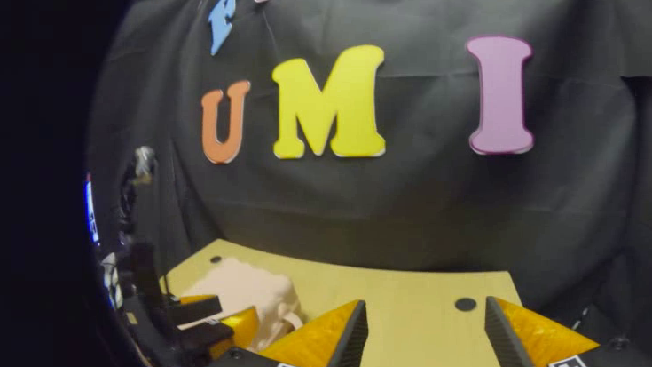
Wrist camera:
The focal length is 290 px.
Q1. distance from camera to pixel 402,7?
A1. About 623 millimeters

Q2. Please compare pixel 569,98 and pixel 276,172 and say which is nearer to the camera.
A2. Pixel 569,98

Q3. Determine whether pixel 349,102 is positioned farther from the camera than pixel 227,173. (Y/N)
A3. N

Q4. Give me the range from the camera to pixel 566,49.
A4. About 467 millimeters

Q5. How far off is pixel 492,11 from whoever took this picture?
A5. About 521 millimeters

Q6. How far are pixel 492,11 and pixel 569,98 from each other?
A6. About 321 millimeters

